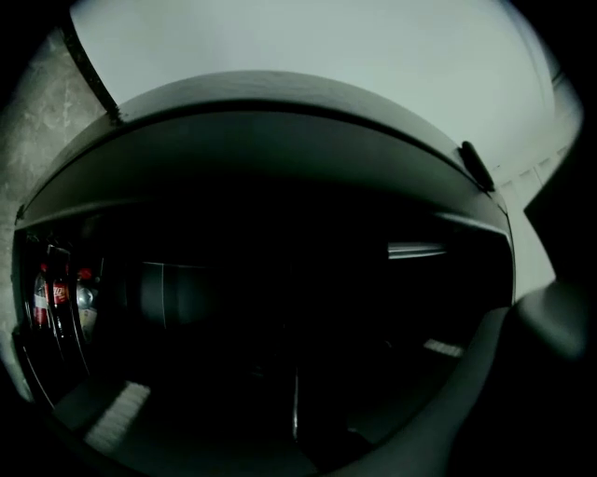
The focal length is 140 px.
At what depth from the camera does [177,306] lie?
23.4 cm
